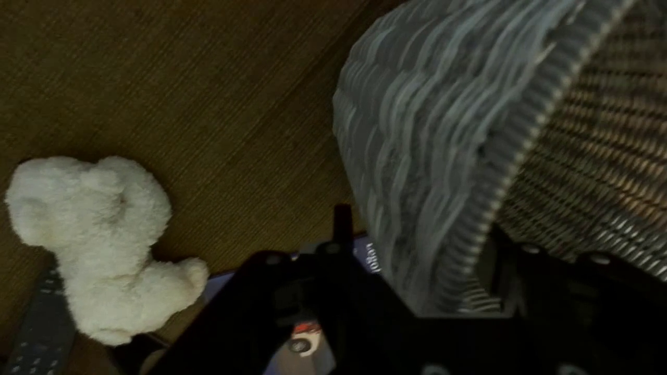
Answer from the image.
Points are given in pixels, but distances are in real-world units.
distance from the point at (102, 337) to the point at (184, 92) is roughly 236 mm
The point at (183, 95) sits 357 mm from the camera.
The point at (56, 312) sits 389 mm from the camera.
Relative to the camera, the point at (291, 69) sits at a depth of 373 mm.
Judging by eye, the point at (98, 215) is 325 mm from the camera.
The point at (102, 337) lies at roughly 347 mm from the camera.
